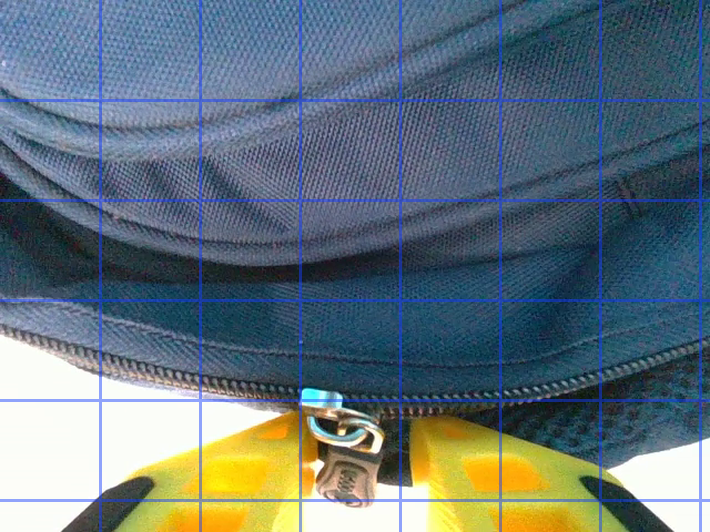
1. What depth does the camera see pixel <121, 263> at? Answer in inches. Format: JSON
{"estimate_in": 3.4}
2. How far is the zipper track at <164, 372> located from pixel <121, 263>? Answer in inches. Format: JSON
{"estimate_in": 1.1}
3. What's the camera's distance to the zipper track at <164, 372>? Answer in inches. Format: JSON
{"estimate_in": 2.9}
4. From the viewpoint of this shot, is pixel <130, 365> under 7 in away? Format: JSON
{"estimate": true}
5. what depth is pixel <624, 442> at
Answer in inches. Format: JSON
{"estimate_in": 3.4}
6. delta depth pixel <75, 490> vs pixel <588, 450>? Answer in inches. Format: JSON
{"estimate_in": 1.9}
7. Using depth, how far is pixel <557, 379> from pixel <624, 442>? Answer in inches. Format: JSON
{"estimate_in": 0.9}
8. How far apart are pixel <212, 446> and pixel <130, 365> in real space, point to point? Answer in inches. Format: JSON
{"estimate_in": 0.8}
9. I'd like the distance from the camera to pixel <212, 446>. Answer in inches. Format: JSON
{"estimate_in": 2.9}
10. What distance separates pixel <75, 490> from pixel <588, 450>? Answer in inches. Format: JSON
{"estimate_in": 5.7}
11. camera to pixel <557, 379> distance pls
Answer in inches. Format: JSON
{"estimate_in": 3.0}
